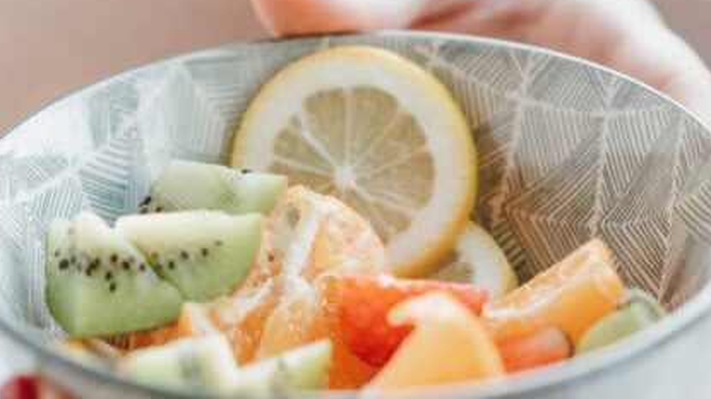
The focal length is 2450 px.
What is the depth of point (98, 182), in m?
0.590
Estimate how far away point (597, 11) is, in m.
0.681
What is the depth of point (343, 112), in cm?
60.5
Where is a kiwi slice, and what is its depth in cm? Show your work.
Location: (213, 189)
Edges: (153, 189), (285, 189)
Apparent span = 285 − 153 = 132 px
Physical span ≈ 3.2 cm
Distance = focal length × physical span / apparent span = 2450 × 3.2 / 132 = 59.4 cm
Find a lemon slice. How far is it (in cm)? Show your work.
Location: (369, 146)
Edges: (271, 79), (468, 213)
Apparent span = √((468 − 271)² + (213 − 79)²) = 238 px
Physical span ≈ 5.8 cm
Distance = focal length × physical span / apparent span = 2450 × 5.8 / 238 = 59.7 cm
